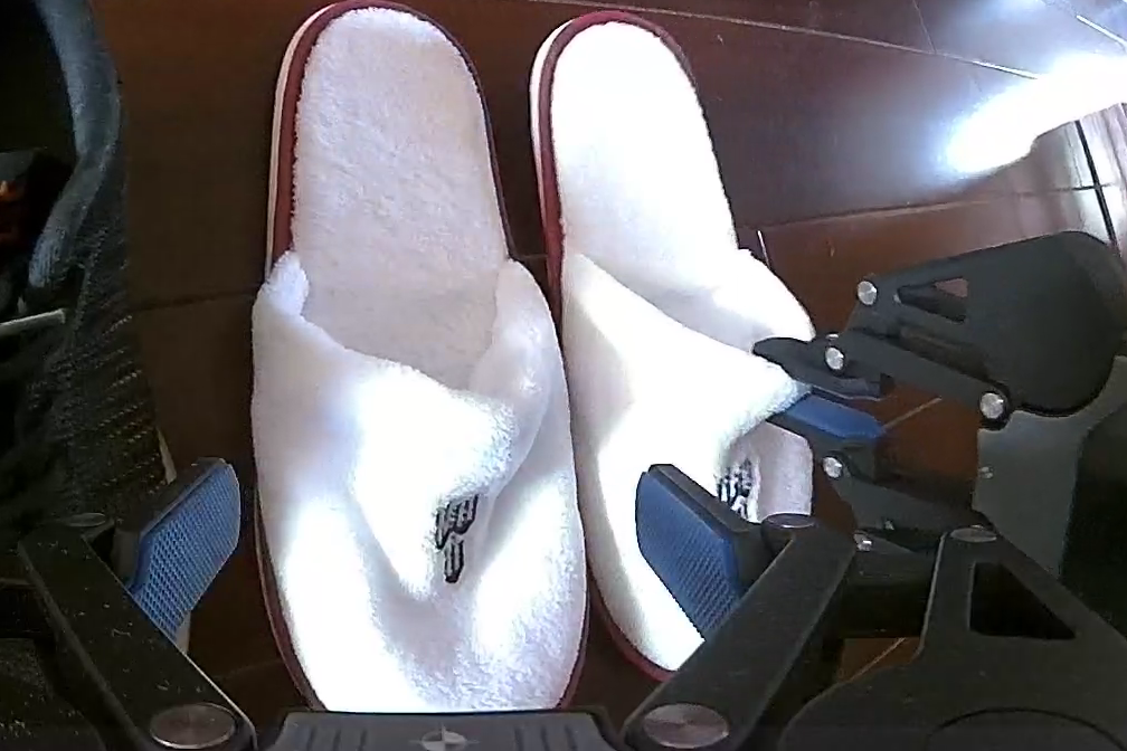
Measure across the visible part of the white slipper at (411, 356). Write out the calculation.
Actual size ≈ 10.0 cm
Opposite edges: (254, 366), (558, 348)
Size in the image = √((558 − 254)² + (366 − 348)²) = 305 px
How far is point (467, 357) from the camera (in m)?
0.28
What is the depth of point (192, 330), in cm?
25.9
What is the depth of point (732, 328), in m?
0.33
